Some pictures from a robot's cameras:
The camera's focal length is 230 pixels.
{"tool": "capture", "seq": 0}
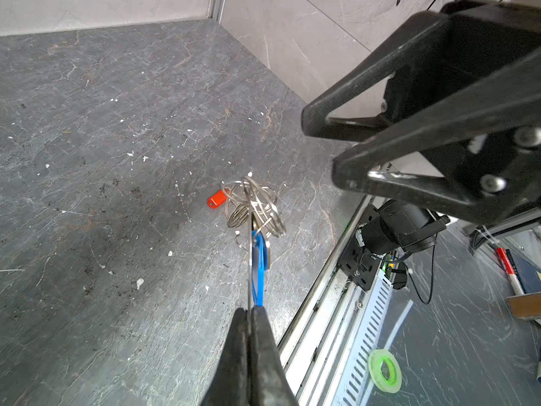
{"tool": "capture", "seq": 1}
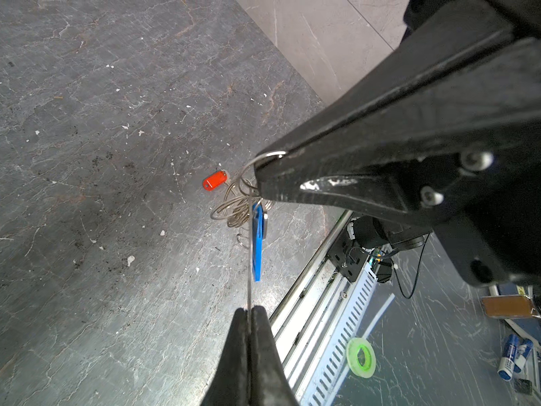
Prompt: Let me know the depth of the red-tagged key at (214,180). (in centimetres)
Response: 39 centimeters

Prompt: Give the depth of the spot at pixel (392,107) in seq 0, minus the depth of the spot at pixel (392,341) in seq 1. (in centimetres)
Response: -31 centimeters

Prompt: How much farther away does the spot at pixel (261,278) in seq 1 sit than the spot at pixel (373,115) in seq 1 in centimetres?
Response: 31 centimeters

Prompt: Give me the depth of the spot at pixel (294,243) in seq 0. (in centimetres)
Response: 43 centimeters

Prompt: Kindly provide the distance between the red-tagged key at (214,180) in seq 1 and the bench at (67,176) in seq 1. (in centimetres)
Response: 21 centimeters

